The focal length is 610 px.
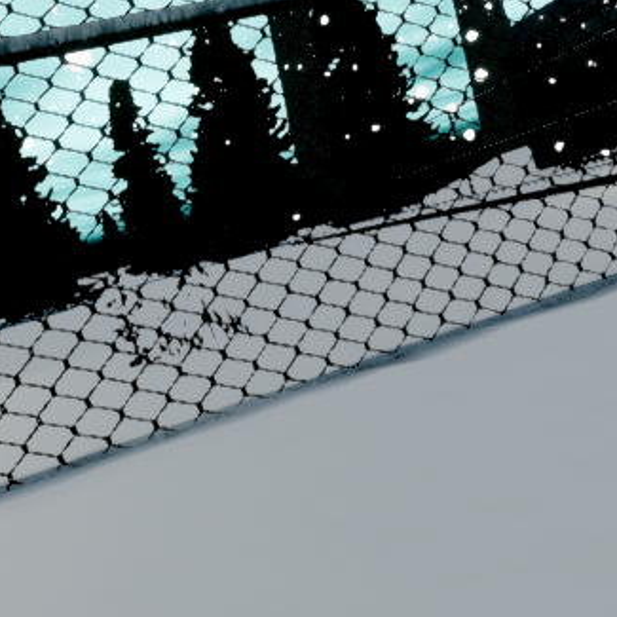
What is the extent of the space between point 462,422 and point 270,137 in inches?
1254

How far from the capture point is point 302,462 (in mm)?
1505

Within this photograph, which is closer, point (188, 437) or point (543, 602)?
point (543, 602)

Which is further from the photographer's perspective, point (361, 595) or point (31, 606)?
point (31, 606)

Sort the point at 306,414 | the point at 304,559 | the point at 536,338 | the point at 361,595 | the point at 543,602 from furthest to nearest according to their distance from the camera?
the point at 536,338
the point at 306,414
the point at 304,559
the point at 361,595
the point at 543,602

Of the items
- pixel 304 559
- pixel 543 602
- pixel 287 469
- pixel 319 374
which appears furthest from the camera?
pixel 319 374

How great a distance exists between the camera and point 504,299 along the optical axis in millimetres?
2807

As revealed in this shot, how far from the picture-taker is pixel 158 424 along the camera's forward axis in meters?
2.01

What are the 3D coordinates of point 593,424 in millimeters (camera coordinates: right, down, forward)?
(547, 211, 1349)

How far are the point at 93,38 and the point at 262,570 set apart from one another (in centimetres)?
168

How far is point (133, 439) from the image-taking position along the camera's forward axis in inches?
79.7

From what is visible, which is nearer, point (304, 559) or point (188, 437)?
point (304, 559)

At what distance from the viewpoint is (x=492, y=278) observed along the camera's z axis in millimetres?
3388

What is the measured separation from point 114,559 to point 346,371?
112 cm

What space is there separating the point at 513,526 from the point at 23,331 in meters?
17.2

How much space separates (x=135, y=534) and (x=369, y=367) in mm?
1070

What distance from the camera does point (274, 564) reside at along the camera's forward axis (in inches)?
43.6

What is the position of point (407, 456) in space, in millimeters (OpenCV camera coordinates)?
(197, 303, 1420)

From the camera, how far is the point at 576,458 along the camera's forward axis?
1.23 m

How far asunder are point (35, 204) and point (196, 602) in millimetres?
39521

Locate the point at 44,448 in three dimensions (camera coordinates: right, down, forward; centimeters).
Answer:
(-99, 51, 225)

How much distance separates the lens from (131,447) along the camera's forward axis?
198cm

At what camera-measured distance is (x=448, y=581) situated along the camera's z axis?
0.97 meters
